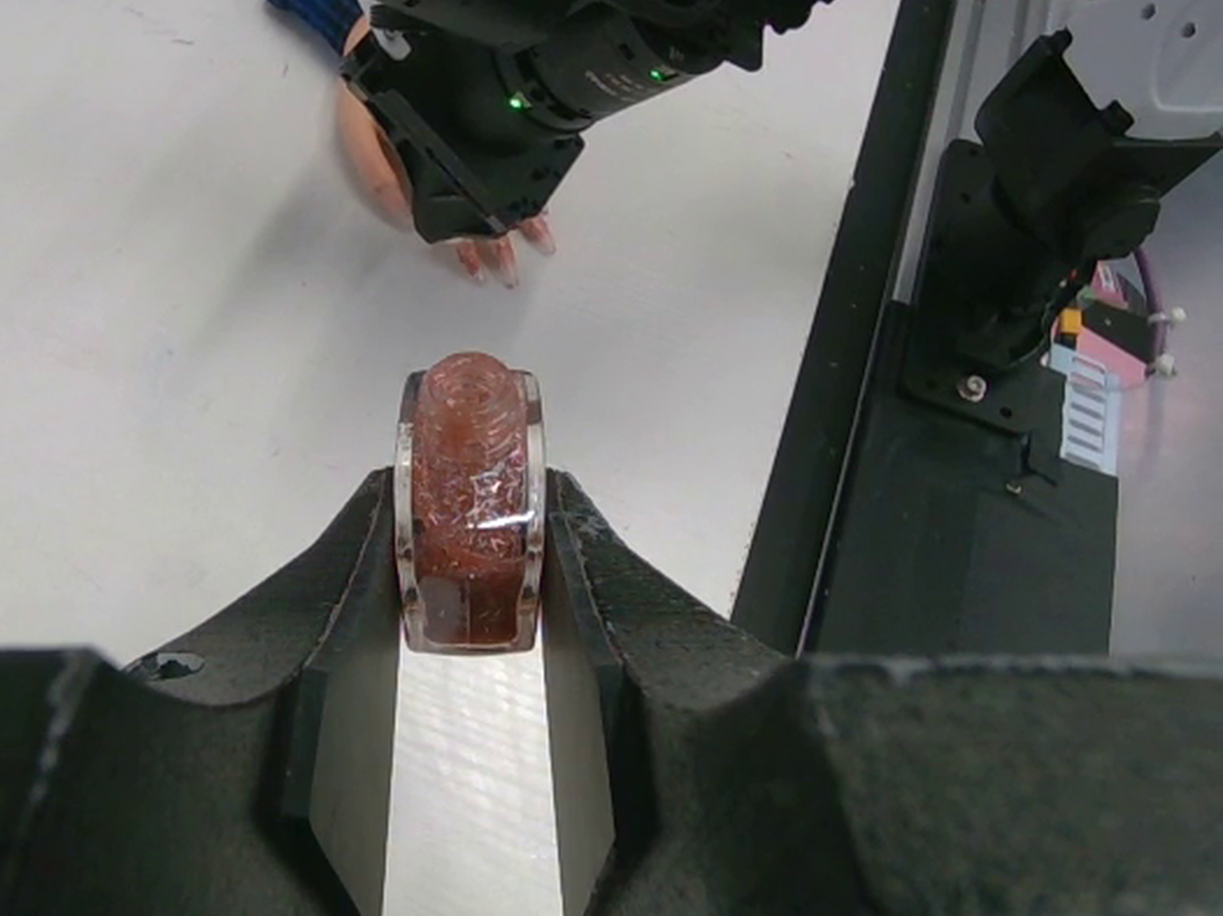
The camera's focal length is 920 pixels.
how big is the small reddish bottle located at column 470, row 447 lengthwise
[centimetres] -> 4.5
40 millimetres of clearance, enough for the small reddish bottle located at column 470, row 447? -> Yes
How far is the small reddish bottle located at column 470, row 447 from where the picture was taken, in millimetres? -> 128
